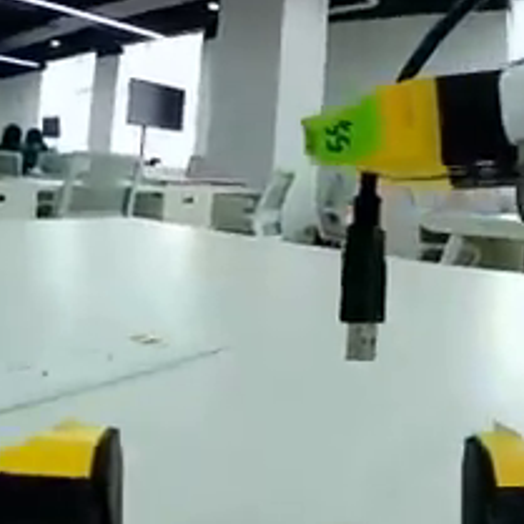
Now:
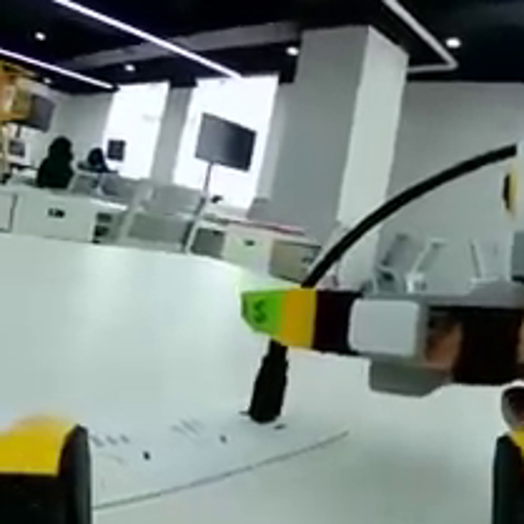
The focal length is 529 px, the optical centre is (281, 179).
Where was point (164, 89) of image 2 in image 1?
[91, 59]
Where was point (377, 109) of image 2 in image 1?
[302, 53]
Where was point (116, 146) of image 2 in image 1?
[51, 123]
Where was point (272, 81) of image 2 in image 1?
[196, 38]
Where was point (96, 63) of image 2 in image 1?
[21, 44]
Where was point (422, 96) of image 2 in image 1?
[346, 36]
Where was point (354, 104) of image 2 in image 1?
[279, 51]
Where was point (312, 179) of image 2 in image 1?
[245, 130]
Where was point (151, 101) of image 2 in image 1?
[80, 74]
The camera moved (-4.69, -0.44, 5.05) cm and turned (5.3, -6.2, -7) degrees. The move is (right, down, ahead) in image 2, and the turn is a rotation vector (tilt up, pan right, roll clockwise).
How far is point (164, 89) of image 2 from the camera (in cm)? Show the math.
Match in image 1: (91, 59)
Lens distortion: too large to triangulate
Depth by eye ≈ 632.4 cm
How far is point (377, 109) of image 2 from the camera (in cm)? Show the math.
Match in image 1: (302, 53)
Lens distortion: small
Corrected for the turn = (302, 53) rotated by (-5.3, 6.2, 7) degrees = (371, 109)
Disparity in x = 371 − 377 = -6 px, too small to triangulate
Depth by eye ≈ 439.5 cm
